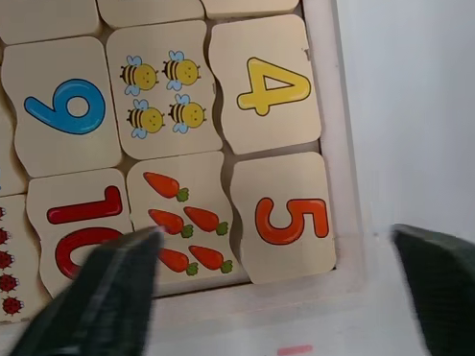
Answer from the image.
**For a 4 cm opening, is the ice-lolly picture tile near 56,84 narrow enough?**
Yes.

